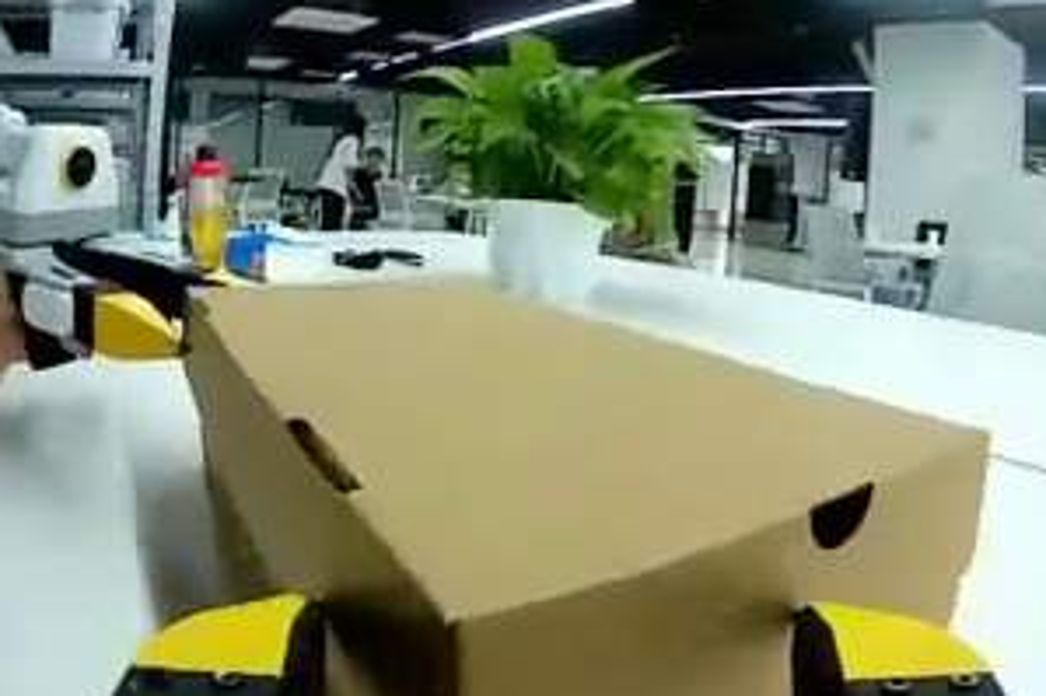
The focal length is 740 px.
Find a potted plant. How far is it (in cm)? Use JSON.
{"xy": [554, 141], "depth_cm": 87.6}
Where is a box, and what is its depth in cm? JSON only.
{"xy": [561, 526], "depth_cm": 10.9}
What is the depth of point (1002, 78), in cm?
448.0
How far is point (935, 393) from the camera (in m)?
0.563
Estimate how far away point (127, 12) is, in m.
2.281
